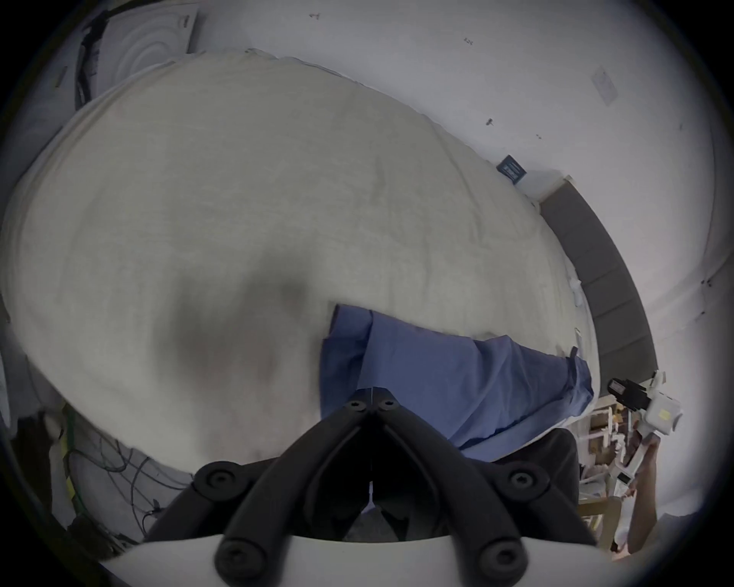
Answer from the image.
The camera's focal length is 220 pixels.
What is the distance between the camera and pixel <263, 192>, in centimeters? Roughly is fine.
20 centimeters

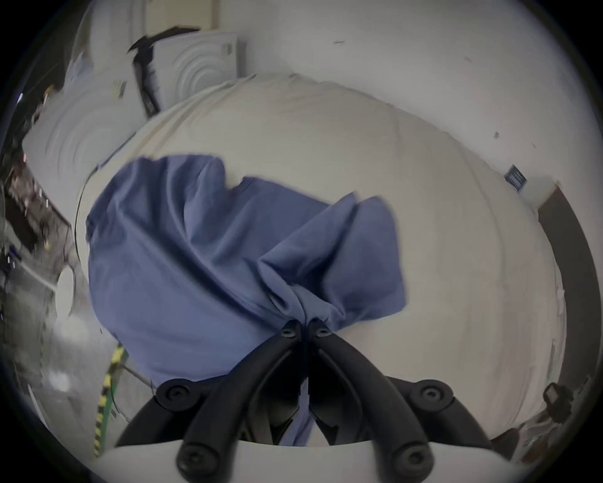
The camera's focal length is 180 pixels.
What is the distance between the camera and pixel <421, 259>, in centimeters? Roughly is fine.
22 centimeters

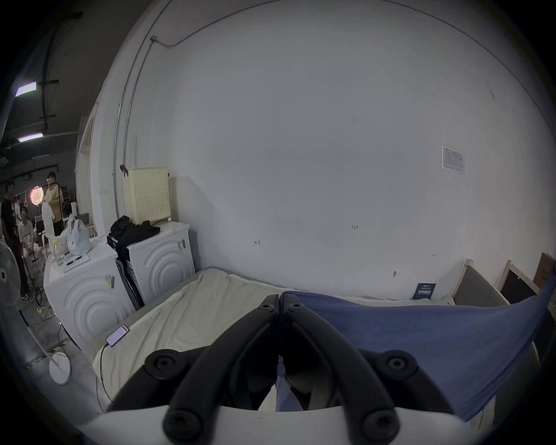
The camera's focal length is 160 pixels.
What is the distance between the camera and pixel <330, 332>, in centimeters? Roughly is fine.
6 centimeters

